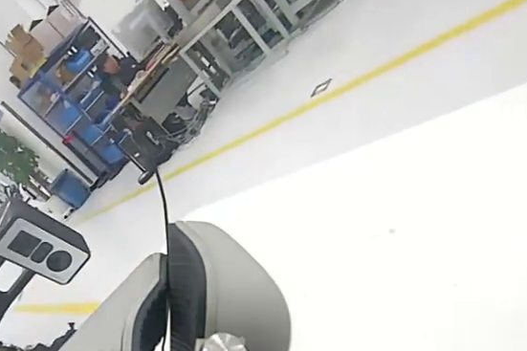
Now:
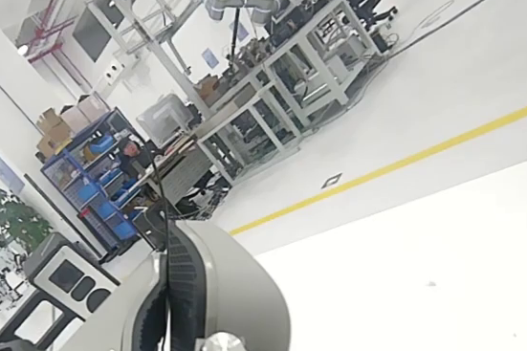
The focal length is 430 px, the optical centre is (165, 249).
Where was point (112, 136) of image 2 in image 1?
[88, 51]
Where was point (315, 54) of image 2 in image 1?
out of view
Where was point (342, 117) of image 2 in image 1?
[334, 10]
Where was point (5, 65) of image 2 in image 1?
out of view
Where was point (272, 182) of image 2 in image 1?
[260, 91]
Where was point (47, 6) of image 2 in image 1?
out of view
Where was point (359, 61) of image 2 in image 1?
out of view
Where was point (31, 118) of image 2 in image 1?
out of view
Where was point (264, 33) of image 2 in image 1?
out of view
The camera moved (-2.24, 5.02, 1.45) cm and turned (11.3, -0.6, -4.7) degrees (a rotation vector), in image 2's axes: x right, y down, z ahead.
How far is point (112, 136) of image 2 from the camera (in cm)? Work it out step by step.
Same point in image 1: (88, 51)
Lens distortion: small
With the camera's turn undone = (88, 51) rotated by (-11.3, 0.6, 4.7) degrees = (110, 142)
Shift in y = 142 - 136 = 6 px, too small to triangulate
Depth by eye ≈ 446.9 cm
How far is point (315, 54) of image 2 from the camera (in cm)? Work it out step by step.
Same point in image 1: out of view, so can't triangulate
Depth by eye ≈ 361.9 cm
